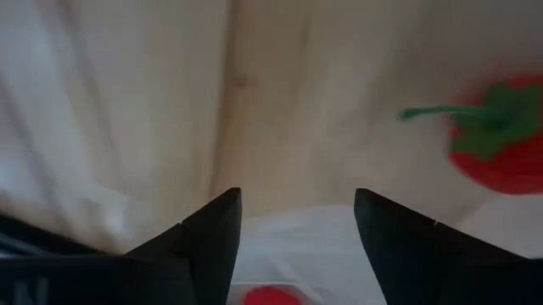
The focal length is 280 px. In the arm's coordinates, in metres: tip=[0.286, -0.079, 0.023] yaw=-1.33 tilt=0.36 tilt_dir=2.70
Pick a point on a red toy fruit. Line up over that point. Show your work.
Red toy fruit: at (496, 130)
Spot straight below the gripper: (310, 151)
Offset right in the picture ≈ 0.063 m
Offset up in the picture ≈ 0.032 m
Picture right, in the arm's axes = (cos(yaw), sin(yaw)) = (cos(-1.33), sin(-1.33)) = (0.238, -0.971)
Picture up, in the arm's axes = (-sin(yaw), cos(yaw)) = (0.971, 0.238)
Move = offset right × picture right + offset up × picture up = 0.063 × (0.238, -0.971) + 0.032 × (0.971, 0.238) = (0.046, -0.054) m
Goal = tip + move = (0.286, -0.079) + (0.046, -0.054) = (0.332, -0.133) m
Distance to move = √(0.046² + (-0.054)²) = 0.071 m
Lined up before the move (within 0.02 m)? 0.071 ≥ 0.02, so no
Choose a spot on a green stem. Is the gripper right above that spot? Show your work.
Green stem: at (484, 113)
Spot straight below the gripper: (310, 151)
Offset right in the picture ≈ 0.061 m
Offset up in the picture ≈ 0.034 m
Picture right, in the arm's axes = (cos(yaw), sin(yaw)) = (cos(-1.33), sin(-1.33)) = (0.238, -0.971)
Picture up, in the arm's axes = (-sin(yaw), cos(yaw)) = (0.971, 0.238)
Move = offset right × picture right + offset up × picture up = 0.061 × (0.238, -0.971) + 0.034 × (0.971, 0.238) = (0.048, -0.051) m
Goal = tip + move = (0.286, -0.079) + (0.048, -0.051) = (0.334, -0.130) m
Distance to move = √(0.048² + (-0.051)²) = 0.070 m
Lined up (within 0.02 m)? 0.070 ≥ 0.02, so no
